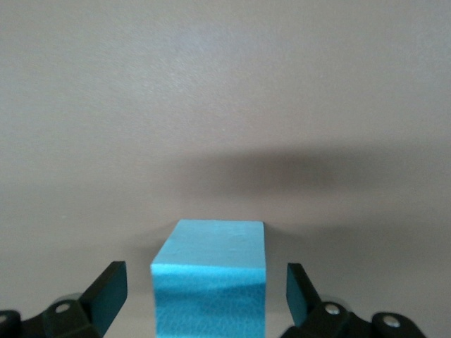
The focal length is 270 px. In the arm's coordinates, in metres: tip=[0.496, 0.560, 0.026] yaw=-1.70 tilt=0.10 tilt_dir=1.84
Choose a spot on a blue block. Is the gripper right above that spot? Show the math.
Blue block: pixel (208, 267)
Going straight down, the gripper lands at: (209, 269)
Error right in the image ≈ 0.004 m
Error up in the image ≈ 0.015 m
Image right, in the arm's axes = (cos(yaw), sin(yaw)) = (cos(-1.70), sin(-1.70)) = (-0.129, -0.992)
Image up, in the arm's axes = (-sin(yaw), cos(yaw)) = (0.992, -0.129)
Move = error right × image right + error up × image up = 0.004 × (-0.129, -0.992) + 0.015 × (0.992, -0.129) = (0.014, -0.006) m
Goal = tip + move = (0.496, 0.560) + (0.014, -0.006) = (0.510, 0.554) m
Distance to move = √(0.014² + (-0.006)²) = 0.015 m
Lined up (within 0.02 m)? 0.015 < 0.02, so yes
